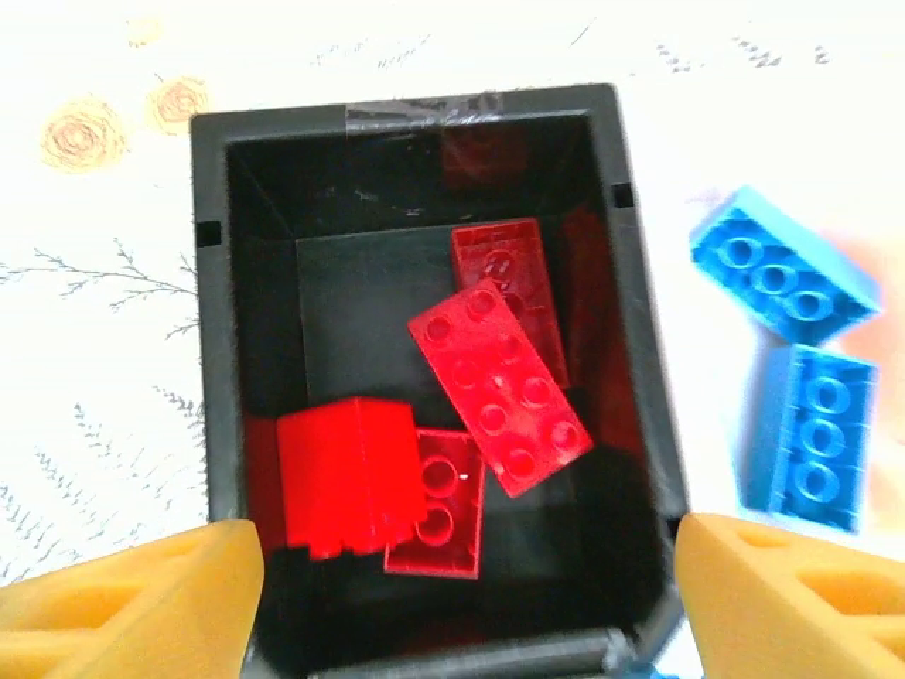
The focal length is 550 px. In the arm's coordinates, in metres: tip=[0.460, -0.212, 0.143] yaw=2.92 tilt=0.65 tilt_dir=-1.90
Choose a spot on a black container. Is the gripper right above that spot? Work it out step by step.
Black container: at (412, 119)
Going straight down, the gripper lands at: (443, 495)
Error right in the image ≈ -0.010 m
Error up in the image ≈ 0.104 m
Image right, in the arm's axes = (cos(yaw), sin(yaw)) = (cos(2.92), sin(2.92)) = (-0.976, 0.220)
Image up, in the arm's axes = (-sin(yaw), cos(yaw)) = (-0.220, -0.976)
Move = error right · image right + error up · image up = -0.010 · (-0.976, 0.220) + 0.104 · (-0.220, -0.976) = (-0.013, -0.104) m
Goal = tip + move = (0.460, -0.212) + (-0.013, -0.104) = (0.447, -0.316) m
Distance to move = √((-0.013)² + (-0.104)²) = 0.105 m
Lined up (within 0.02 m)? 0.105 ≥ 0.02, so no
